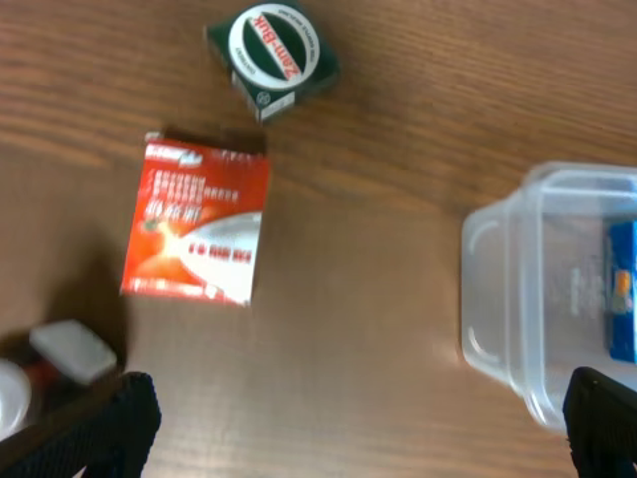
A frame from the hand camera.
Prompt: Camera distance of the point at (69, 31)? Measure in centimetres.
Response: 28.0

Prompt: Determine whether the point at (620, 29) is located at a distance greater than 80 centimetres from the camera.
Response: No

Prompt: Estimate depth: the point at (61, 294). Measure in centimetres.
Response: 26.5

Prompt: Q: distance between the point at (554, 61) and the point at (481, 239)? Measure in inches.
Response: 6.7

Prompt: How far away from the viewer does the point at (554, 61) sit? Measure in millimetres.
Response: 324

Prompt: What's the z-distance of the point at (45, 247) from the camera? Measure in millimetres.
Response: 266

